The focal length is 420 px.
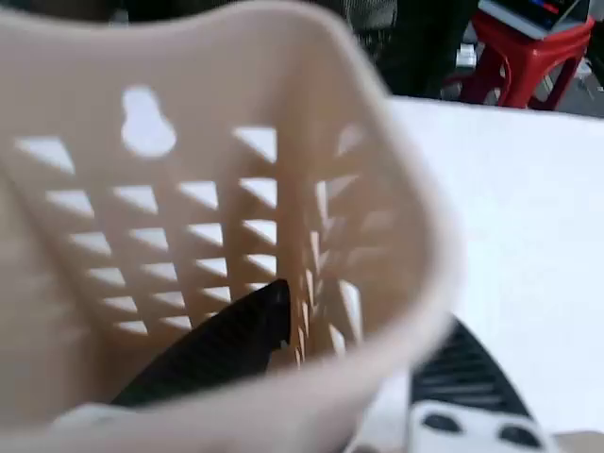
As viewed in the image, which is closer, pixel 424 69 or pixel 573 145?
pixel 573 145

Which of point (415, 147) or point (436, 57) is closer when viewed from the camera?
point (415, 147)

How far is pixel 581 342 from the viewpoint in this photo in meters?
0.216

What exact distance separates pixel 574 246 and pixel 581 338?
2.35 inches

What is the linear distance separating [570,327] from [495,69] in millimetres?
1073

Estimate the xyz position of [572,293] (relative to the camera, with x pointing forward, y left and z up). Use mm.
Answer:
(233, -143, -36)

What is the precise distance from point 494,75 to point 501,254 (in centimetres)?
105.5

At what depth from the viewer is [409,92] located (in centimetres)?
62.6

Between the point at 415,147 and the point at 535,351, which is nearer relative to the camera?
the point at 535,351

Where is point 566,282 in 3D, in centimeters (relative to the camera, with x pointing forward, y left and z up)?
(23.7, -14.2, -3.1)

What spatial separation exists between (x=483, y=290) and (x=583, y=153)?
0.150 meters

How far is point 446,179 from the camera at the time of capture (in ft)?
0.917

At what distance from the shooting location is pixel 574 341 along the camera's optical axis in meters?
0.216

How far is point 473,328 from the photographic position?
216mm

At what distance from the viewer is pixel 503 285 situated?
0.765 ft

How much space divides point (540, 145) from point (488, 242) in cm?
10.5

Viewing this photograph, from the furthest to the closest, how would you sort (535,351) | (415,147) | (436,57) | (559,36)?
(559,36)
(436,57)
(415,147)
(535,351)

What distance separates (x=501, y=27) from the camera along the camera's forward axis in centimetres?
99.0

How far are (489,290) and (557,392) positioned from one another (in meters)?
0.056

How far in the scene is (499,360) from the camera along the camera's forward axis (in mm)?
207

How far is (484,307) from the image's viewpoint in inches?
8.83

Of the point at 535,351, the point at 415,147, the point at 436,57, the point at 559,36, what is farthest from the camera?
the point at 559,36

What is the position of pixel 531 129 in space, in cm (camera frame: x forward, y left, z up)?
(31.5, -16.3, 7.2)
